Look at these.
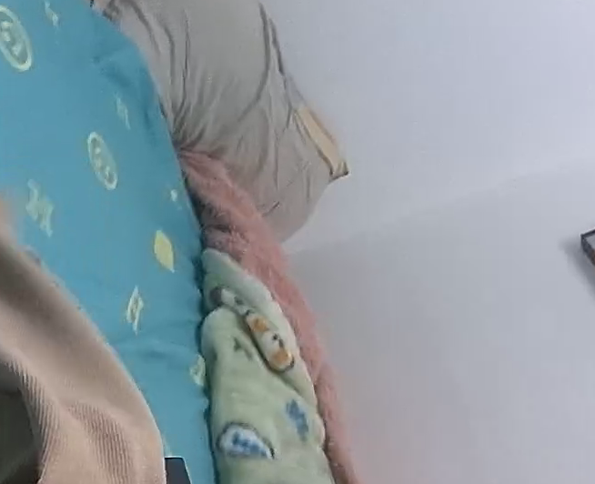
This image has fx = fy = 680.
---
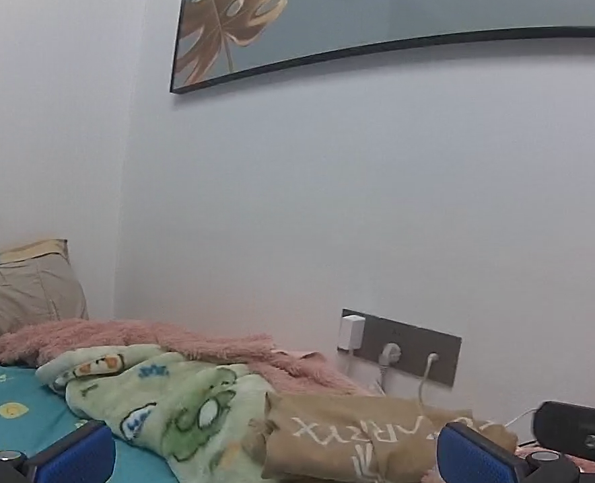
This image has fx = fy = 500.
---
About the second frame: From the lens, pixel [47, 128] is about 1.41m away.
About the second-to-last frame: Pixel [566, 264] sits 1.41m from the camera.
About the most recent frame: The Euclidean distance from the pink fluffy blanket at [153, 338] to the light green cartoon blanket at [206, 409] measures 0.36m.
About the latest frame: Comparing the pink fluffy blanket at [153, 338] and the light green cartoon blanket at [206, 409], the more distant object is the pink fluffy blanket.
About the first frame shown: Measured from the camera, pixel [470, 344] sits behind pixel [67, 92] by 0.59m.
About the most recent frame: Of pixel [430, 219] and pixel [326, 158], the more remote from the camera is pixel [326, 158].
